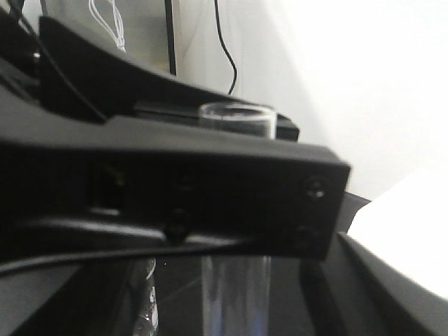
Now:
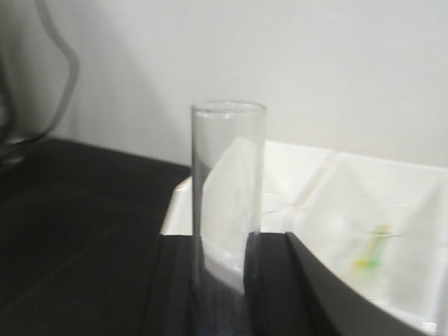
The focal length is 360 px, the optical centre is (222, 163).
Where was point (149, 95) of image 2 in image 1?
[310, 113]
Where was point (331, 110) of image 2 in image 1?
out of view
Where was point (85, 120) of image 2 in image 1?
hidden
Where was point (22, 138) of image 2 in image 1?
hidden
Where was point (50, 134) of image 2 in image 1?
hidden
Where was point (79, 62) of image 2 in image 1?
[245, 74]
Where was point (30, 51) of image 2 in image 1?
[202, 60]
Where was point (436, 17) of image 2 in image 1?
out of view
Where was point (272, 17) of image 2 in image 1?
out of view
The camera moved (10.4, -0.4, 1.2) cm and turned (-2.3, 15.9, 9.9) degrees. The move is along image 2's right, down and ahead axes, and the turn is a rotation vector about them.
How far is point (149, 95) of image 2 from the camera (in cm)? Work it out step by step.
In image 1: (310, 113)
Lens distortion: small
Without the rotation = (310, 113) rotated by (2.3, -15.9, -9.9) degrees = (198, 94)
Disparity in x = 198 - 149 = 49 px
Pixels from centre = 198 - 222 = -24 px
Depth = (focal length * move right - pixels from centre * move ahead) / disparity = (360 * 10.4 - (-24) * 1.2) / 49 = (3744 - (-28.8)) / 49 = 3772.8 / 49 = 77.0 cm
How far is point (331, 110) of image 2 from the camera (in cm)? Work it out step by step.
In image 1: out of view, so can't triangulate
Depth by eye: about 58.2 cm
